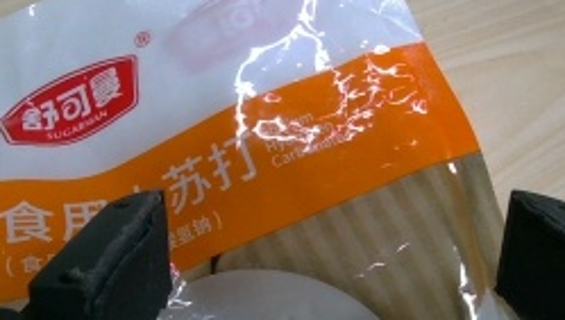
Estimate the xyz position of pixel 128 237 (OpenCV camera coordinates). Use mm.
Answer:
(-25, 12, 78)

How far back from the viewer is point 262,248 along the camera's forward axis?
0.13 metres

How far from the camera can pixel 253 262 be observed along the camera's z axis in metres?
0.13

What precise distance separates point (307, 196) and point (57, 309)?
77mm

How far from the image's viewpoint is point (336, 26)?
0.15 metres

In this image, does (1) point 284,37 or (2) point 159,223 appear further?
(1) point 284,37

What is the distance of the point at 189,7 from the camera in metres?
0.15

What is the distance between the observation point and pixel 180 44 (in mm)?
152

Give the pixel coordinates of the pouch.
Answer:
(187,132)

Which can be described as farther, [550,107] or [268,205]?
[550,107]

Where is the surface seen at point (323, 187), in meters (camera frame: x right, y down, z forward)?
(0.011, 0.007, 0.131)

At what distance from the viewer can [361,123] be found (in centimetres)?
13.7

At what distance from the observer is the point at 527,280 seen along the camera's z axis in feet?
0.28

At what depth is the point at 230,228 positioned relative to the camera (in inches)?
5.15

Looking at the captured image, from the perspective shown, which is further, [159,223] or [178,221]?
[178,221]

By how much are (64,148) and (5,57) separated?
0.128 feet

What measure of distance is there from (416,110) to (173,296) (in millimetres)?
82
